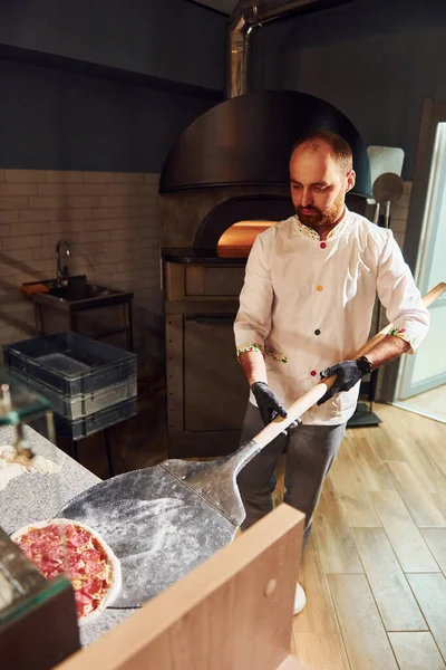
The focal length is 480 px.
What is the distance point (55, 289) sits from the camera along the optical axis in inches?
135

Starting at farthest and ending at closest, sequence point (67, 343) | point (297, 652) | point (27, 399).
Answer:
point (67, 343), point (297, 652), point (27, 399)

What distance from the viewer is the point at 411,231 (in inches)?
124

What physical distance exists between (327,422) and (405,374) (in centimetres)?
203

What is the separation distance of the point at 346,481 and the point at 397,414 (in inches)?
37.9

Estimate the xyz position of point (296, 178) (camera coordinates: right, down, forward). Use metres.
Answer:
(0.22, -0.47, 1.45)

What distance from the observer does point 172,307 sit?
247 centimetres

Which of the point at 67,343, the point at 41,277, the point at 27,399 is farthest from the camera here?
the point at 41,277

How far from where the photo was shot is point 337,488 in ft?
8.32

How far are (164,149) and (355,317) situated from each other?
9.61 ft

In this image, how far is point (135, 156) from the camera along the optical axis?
3.81 meters

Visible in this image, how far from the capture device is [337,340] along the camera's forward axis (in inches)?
62.7

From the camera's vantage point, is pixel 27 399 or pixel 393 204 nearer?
pixel 27 399

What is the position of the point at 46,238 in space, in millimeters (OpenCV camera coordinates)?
(-1258, -687, 3443)

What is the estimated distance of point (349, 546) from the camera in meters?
2.14

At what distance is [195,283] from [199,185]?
1.55 feet

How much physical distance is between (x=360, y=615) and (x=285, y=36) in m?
3.52

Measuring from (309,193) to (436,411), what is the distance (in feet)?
8.26

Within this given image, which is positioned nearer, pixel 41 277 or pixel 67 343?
pixel 67 343

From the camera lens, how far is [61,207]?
3.48m

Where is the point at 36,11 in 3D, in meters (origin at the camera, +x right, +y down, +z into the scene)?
(-1.03, -1.78, 2.66)

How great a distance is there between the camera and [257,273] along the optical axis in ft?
5.32

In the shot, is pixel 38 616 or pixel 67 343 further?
pixel 67 343
